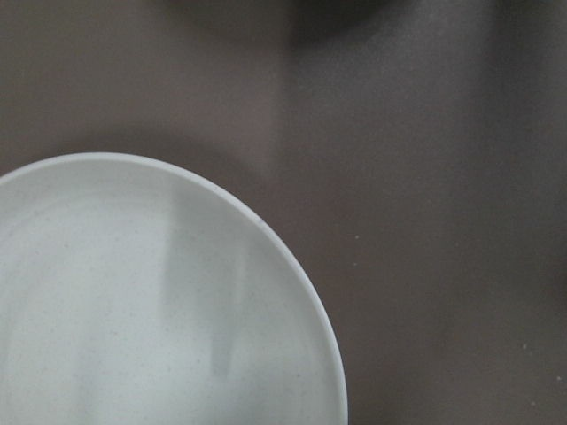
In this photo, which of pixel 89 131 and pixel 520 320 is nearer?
pixel 520 320

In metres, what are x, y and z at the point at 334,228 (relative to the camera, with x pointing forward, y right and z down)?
(0.182, 0.022, 0.008)

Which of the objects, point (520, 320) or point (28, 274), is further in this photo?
point (28, 274)

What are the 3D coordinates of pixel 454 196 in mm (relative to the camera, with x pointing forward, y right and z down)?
(176, 73, -6)

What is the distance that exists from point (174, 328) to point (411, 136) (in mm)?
136

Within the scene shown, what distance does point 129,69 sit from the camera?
7.59 inches

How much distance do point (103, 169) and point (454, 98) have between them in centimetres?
15.4

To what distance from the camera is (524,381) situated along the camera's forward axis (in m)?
0.17

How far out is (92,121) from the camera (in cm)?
19.5

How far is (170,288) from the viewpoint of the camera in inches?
7.37

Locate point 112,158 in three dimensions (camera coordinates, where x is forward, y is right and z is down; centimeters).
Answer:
(17.0, -7.1, -2.2)

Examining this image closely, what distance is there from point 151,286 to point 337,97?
0.394ft

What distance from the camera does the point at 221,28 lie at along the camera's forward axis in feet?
0.62

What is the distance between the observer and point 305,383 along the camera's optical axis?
0.17 metres

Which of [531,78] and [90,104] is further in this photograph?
[90,104]

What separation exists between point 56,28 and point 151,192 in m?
0.10

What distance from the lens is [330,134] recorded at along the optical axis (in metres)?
0.18

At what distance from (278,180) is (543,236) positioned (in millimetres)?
115

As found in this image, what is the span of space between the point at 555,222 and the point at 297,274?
0.361 feet

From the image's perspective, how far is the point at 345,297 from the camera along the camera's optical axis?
0.594ft

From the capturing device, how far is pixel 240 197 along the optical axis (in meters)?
0.19
